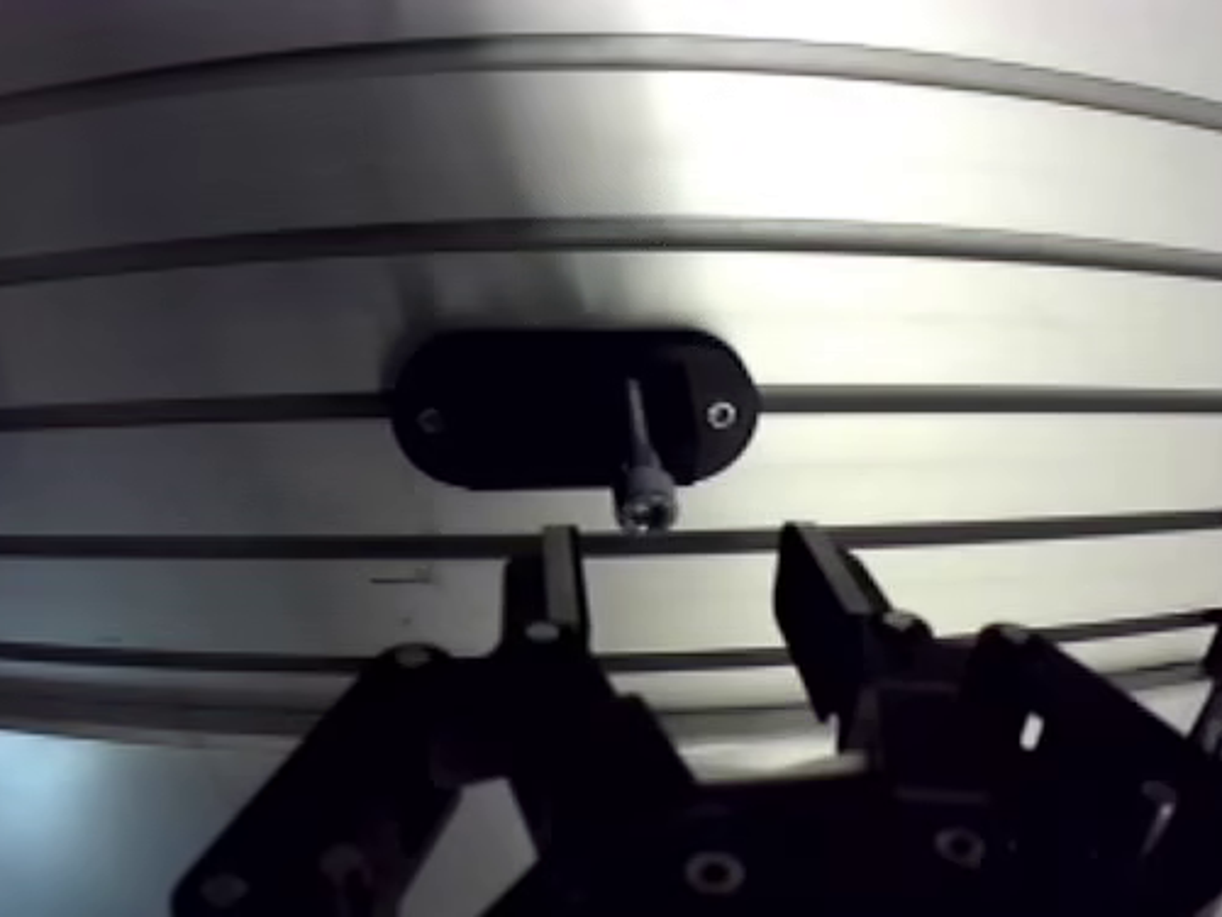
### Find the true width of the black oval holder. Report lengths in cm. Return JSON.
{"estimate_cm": 4.4}

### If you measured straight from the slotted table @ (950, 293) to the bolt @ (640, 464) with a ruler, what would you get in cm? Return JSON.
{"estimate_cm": 11.1}

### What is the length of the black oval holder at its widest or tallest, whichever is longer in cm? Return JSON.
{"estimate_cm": 10.5}

